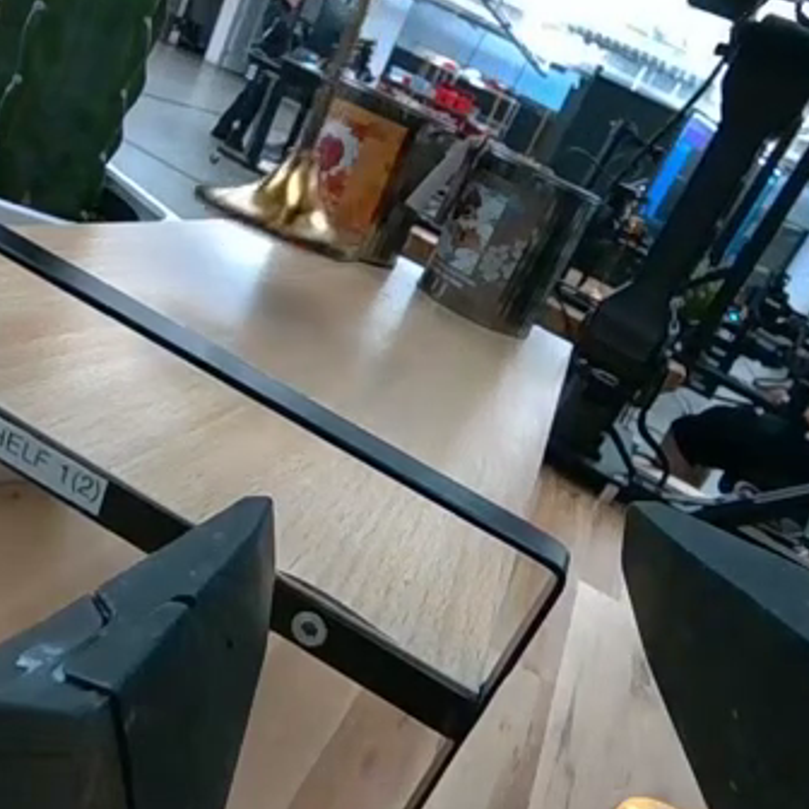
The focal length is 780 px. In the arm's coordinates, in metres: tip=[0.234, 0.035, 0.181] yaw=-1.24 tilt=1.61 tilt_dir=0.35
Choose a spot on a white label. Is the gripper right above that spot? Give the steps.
White label: pixel (1, 439)
Spot straight below the gripper: (336, 757)
Offset right in the picture ≈ -0.081 m
Offset up in the picture ≈ 0.059 m
Picture right, in the arm's axes = (cos(yaw), sin(yaw)) = (cos(-1.24), sin(-1.24)) = (0.325, -0.946)
Picture up, in the arm's axes = (-sin(yaw), cos(yaw)) = (0.946, 0.325)
Move = offset right · picture right + offset up · picture up = -0.081 · (0.325, -0.946) + 0.059 · (0.946, 0.325) = (0.029, 0.096) m
New position = tip + move = (0.234, 0.035) + (0.029, 0.096) = (0.263, 0.131) m
Length of the move = √(0.029² + 0.096²) = 0.100 m
Lined up (within 0.02 m)? 0.100 ≥ 0.02, so no
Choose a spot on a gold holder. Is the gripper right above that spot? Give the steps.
Gold holder: pixel (290, 217)
Spot straight below the gripper: (336, 757)
Offset right in the picture ≈ -0.070 m
Offset up in the picture ≈ 0.372 m
Picture right, in the arm's axes = (cos(yaw), sin(yaw)) = (cos(-1.24), sin(-1.24)) = (0.325, -0.946)
Picture up, in the arm's axes = (-sin(yaw), cos(yaw)) = (0.946, 0.325)
Move = offset right · picture right + offset up · picture up = -0.070 · (0.325, -0.946) + 0.372 · (0.946, 0.325) = (0.329, 0.187) m
New position = tip + move = (0.234, 0.035) + (0.329, 0.187) = (0.563, 0.222) m
Length of the move = √(0.329² + 0.187²) = 0.378 m
Lined up (within 0.02 m)? 0.378 ≥ 0.02, so no
